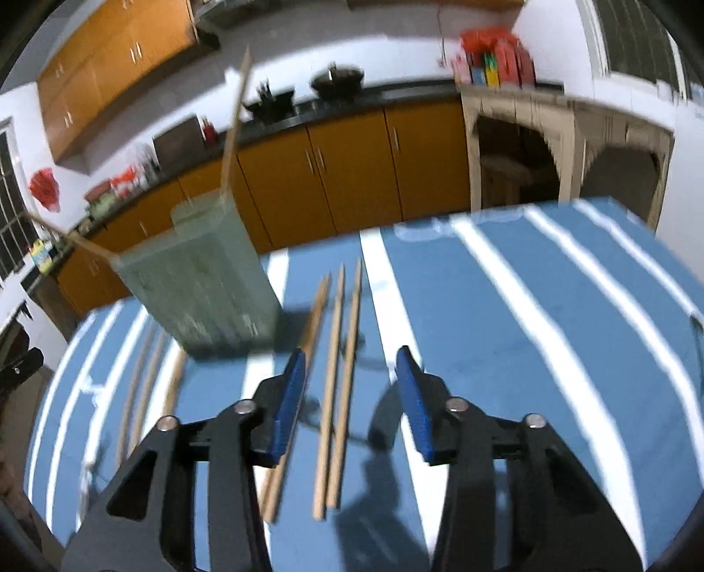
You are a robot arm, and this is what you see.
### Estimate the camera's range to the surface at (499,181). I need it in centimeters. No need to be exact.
101 centimeters.

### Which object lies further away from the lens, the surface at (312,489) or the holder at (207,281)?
The holder at (207,281).

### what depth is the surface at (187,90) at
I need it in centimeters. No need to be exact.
130 centimeters.

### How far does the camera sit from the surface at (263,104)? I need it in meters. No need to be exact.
1.18 meters.

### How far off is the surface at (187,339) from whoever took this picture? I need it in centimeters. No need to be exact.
25 centimeters.

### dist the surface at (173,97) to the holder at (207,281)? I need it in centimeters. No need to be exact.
213 centimeters.

